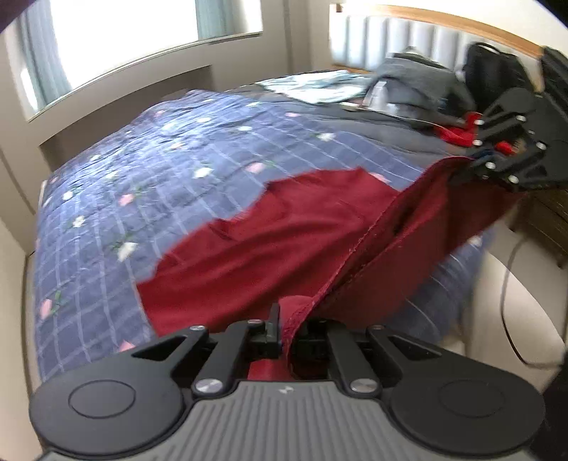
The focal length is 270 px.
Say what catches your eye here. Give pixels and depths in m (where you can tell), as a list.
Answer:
- window ledge (131, 64)
- black bag (493, 74)
- dark red garment (284, 231): 0.452 m

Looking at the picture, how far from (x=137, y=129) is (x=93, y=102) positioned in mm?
681

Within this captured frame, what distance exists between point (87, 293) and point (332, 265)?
46.4 centimetres

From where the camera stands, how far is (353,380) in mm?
61

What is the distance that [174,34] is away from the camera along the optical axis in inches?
60.57

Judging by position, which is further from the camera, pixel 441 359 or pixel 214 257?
pixel 214 257

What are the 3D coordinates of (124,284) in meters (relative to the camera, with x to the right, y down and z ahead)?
(-0.299, 0.072, 0.413)

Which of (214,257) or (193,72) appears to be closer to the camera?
(214,257)

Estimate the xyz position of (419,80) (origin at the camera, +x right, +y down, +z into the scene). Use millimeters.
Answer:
(476, -596, 721)

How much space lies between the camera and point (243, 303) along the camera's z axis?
1.164ft

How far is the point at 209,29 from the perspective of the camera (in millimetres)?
1666

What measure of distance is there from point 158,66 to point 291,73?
1206 mm

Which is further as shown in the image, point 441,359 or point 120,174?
point 120,174

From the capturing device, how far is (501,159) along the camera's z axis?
18.7cm

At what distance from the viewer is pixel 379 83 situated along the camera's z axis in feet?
2.87

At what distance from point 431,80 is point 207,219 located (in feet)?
2.95

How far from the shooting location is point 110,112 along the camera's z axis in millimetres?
1383

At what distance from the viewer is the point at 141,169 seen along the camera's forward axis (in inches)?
28.26
